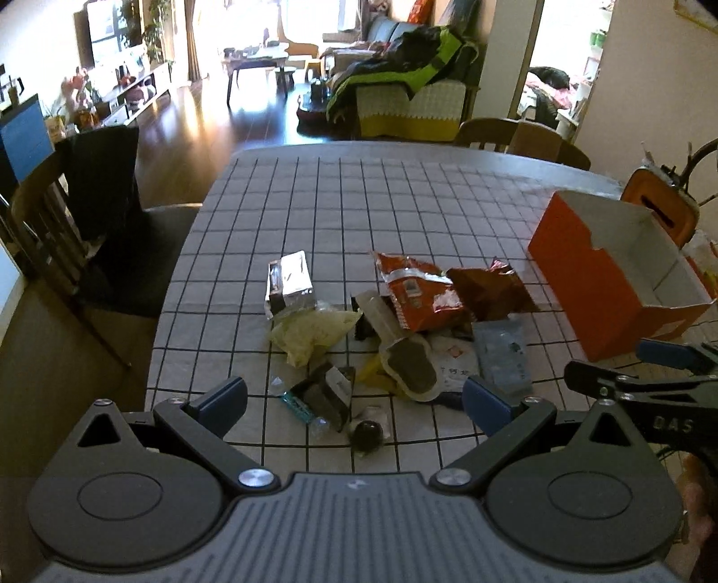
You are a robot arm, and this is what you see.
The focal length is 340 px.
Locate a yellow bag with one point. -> (310, 332)
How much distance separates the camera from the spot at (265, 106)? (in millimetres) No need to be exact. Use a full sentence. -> In camera coordinates, the spot at (265, 106) has a depth of 2836mm.
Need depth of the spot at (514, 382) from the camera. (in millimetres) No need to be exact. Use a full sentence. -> Measured from the camera, the spot at (514, 382) is 297mm away.
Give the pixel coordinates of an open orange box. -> (615, 278)
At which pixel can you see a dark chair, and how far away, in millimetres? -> (89, 215), 755mm
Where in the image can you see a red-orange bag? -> (418, 292)
